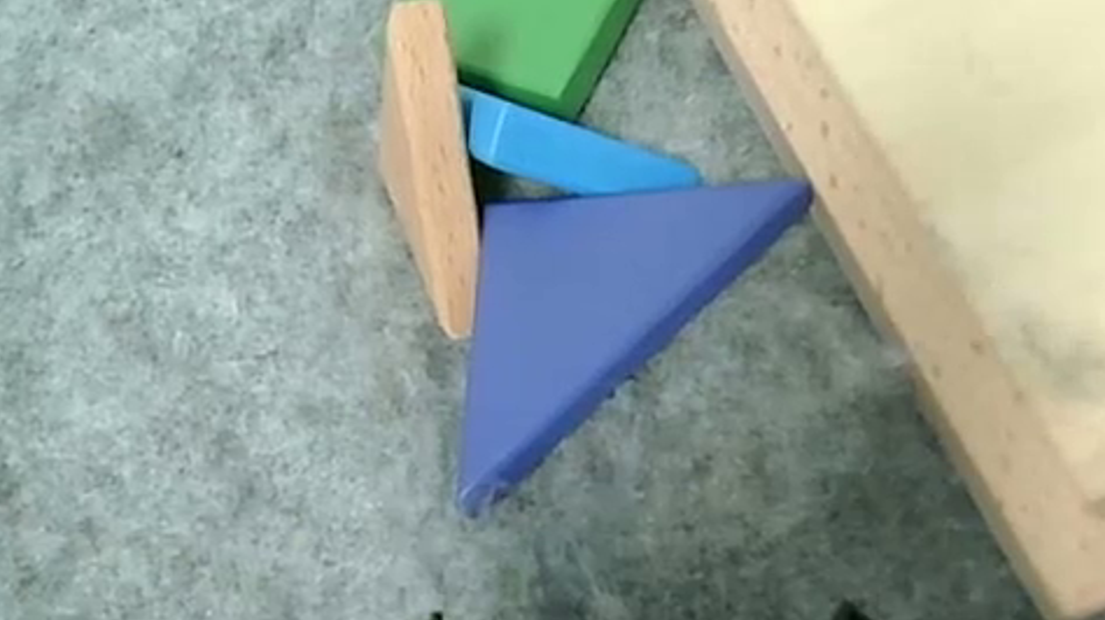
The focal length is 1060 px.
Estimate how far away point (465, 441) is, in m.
0.135
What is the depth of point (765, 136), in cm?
14.6
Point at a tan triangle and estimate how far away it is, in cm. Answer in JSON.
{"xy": [423, 148], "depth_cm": 14.3}
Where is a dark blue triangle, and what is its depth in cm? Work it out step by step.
Location: (593, 278)
Opposite edges: (500, 203), (647, 360)
Size in pixels = √((647 − 500)² + (360 − 203)²) = 215 px
Real size ≈ 3.0 cm
Depth = focal length × real size / size in pixels = 1060 × 3.0 / 215 = 14.8 cm
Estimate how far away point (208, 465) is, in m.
0.153
